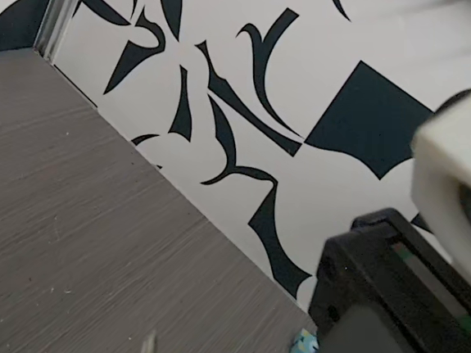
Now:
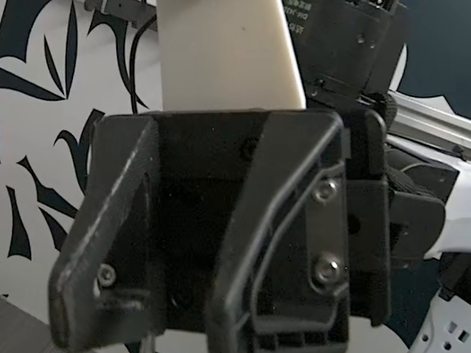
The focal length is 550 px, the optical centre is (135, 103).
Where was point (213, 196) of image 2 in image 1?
moved
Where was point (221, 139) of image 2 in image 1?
moved
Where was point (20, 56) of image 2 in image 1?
out of view
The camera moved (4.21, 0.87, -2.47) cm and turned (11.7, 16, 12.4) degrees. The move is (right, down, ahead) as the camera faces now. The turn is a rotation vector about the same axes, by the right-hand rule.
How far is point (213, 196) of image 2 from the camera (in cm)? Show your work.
Same point in image 1: it moved, so can't triangulate
Depth: about 17.6 cm
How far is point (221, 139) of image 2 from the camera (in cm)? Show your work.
Same point in image 1: it moved, so can't triangulate
Depth: about 17.3 cm
